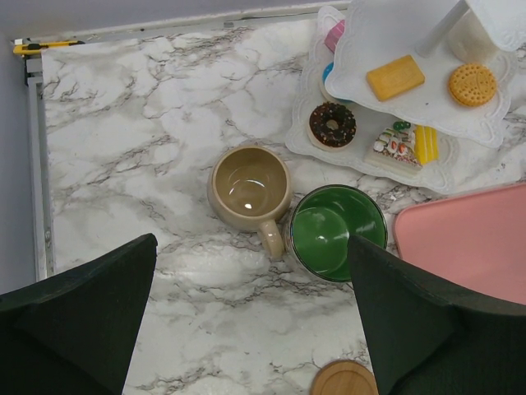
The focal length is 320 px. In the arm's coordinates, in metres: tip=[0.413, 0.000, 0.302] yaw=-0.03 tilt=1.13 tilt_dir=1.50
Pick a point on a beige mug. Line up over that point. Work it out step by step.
Beige mug: pixel (249, 191)
Going straight down, the gripper lands at: (242, 270)
Offset right in the image ≈ 0.008 m
Offset up in the image ≈ 0.101 m
Image right, in the arm's axes = (cos(yaw), sin(yaw)) = (cos(-0.03), sin(-0.03)) = (1.000, -0.030)
Image up, in the arm's axes = (-sin(yaw), cos(yaw)) = (0.030, 1.000)
Move = offset right × image right + offset up × image up = 0.008 × (1.000, -0.030) + 0.101 × (0.030, 1.000) = (0.011, 0.101) m
New position = tip + move = (0.413, 0.000) + (0.011, 0.101) = (0.424, 0.101) m
Length of the move = √(0.011² + 0.101²) = 0.102 m
Already lined up (within 0.02 m)? 0.102 ≥ 0.02, so no
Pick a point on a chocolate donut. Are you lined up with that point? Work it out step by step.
Chocolate donut: pixel (331, 123)
Going straight down, the gripper lands at: (242, 270)
Offset right in the image ≈ 0.122 m
Offset up in the image ≈ 0.200 m
Image right, in the arm's axes = (cos(yaw), sin(yaw)) = (cos(-0.03), sin(-0.03)) = (1.000, -0.030)
Image up, in the arm's axes = (-sin(yaw), cos(yaw)) = (0.030, 1.000)
Move = offset right × image right + offset up × image up = 0.122 × (1.000, -0.030) + 0.200 × (0.030, 1.000) = (0.128, 0.196) m
New position = tip + move = (0.413, 0.000) + (0.128, 0.196) = (0.541, 0.196) m
Length of the move = √(0.128² + 0.196²) = 0.234 m
Lined up (within 0.02 m)? 0.234 ≥ 0.02, so no
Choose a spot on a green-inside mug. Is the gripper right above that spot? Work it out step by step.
Green-inside mug: pixel (333, 213)
Going straight down, the gripper lands at: (242, 270)
Offset right in the image ≈ 0.118 m
Offset up in the image ≈ 0.072 m
Image right, in the arm's axes = (cos(yaw), sin(yaw)) = (cos(-0.03), sin(-0.03)) = (1.000, -0.030)
Image up, in the arm's axes = (-sin(yaw), cos(yaw)) = (0.030, 1.000)
Move = offset right × image right + offset up × image up = 0.118 × (1.000, -0.030) + 0.072 × (0.030, 1.000) = (0.120, 0.068) m
New position = tip + move = (0.413, 0.000) + (0.120, 0.068) = (0.533, 0.068) m
Length of the move = √(0.120² + 0.068²) = 0.138 m
Lined up (within 0.02 m)? 0.138 ≥ 0.02, so no
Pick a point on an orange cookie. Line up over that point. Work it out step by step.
Orange cookie: pixel (472, 84)
Going straight down, the gripper lands at: (242, 270)
Offset right in the image ≈ 0.241 m
Offset up in the image ≈ 0.187 m
Image right, in the arm's axes = (cos(yaw), sin(yaw)) = (cos(-0.03), sin(-0.03)) = (1.000, -0.030)
Image up, in the arm's axes = (-sin(yaw), cos(yaw)) = (0.030, 1.000)
Move = offset right × image right + offset up × image up = 0.241 × (1.000, -0.030) + 0.187 × (0.030, 1.000) = (0.247, 0.180) m
New position = tip + move = (0.413, 0.000) + (0.247, 0.180) = (0.660, 0.180) m
Length of the move = √(0.247² + 0.180²) = 0.306 m
Already lined up (within 0.02 m)? 0.306 ≥ 0.02, so no
